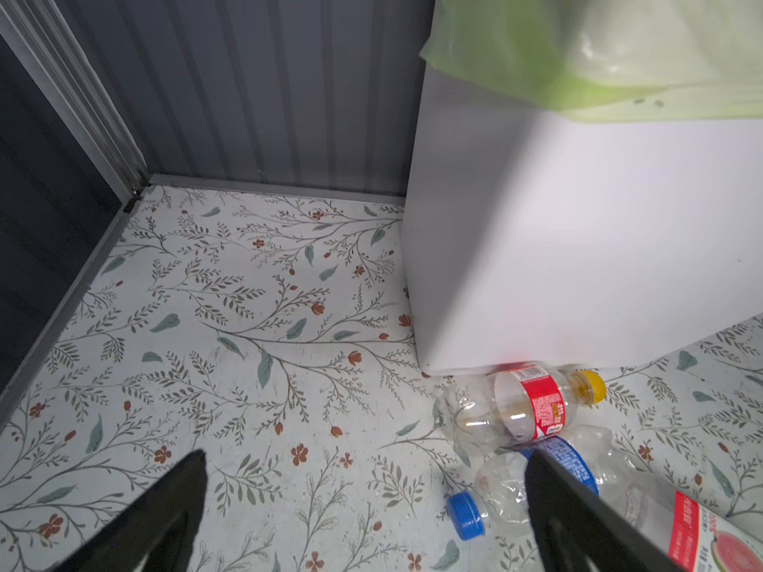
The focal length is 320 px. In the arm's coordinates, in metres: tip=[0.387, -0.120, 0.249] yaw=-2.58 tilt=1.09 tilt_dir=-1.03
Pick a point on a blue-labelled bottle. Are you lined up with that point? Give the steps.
Blue-labelled bottle: at (500, 490)
Going straight down, the gripper lands at: (350, 513)
Error right in the picture ≈ 0.121 m
Error up in the picture ≈ 0.012 m
Picture right, in the arm's axes = (cos(yaw), sin(yaw)) = (cos(-2.58), sin(-2.58)) = (-0.846, -0.533)
Picture up, in the arm's axes = (-sin(yaw), cos(yaw)) = (0.533, -0.846)
Move = error right × picture right + error up × picture up = 0.121 × (-0.846, -0.533) + 0.012 × (0.533, -0.846) = (-0.096, -0.075) m
Target = tip + move = (0.387, -0.120) + (-0.096, -0.075) = (0.291, -0.195) m
Distance to move = √((-0.096)² + (-0.075)²) = 0.122 m
Lined up (within 0.02 m)? 0.122 ≥ 0.02, so no
